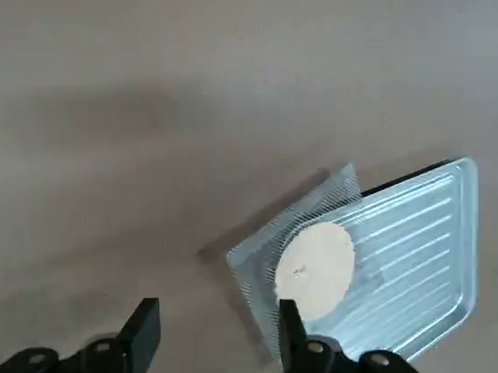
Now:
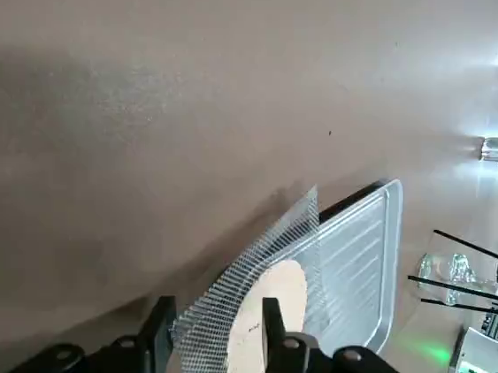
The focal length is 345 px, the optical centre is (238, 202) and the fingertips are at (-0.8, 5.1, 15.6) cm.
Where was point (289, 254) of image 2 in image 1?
[331, 217]
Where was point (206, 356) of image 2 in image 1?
[255, 282]
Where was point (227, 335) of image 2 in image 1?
[273, 271]
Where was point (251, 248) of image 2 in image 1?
[287, 212]
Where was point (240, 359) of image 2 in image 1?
[285, 291]
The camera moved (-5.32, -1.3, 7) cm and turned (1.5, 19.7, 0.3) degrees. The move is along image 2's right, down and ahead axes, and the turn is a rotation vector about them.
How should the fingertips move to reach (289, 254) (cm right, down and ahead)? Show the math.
Match in image 1: (331, 217)
Lens distortion: small
With the camera's turn undone = (331, 217) rotated by (-1.5, -19.7, -0.3) degrees = (210, 225)
Shift in x = 210 - 289 = -79 px
Pixels from centre = 210 - 238 = -28 px
Depth = (focal length × move right - pixels from centre × move ahead) / shift = (345 × (-5.32) - (-28) × 7) / (-79) = (-1835.4 - (-196)) / (-79) = -1639.4 / (-79) = 20.8 cm
Right of the camera = (x - centre x) × depth / focal length = (289 - 238) × 20.8 / 345 = 3.1 cm
Down from the camera = (y - centre y) × depth / focal length = (254 - 202) × 20.8 / 345 = 3.1 cm
Offset = (right, down, depth) - fingertips = (3.1, 3.1, 20.8) - (-0.8, 5.1, 15.6) = (3.9, -2.0, 5.2) cm
Between the fingers? no
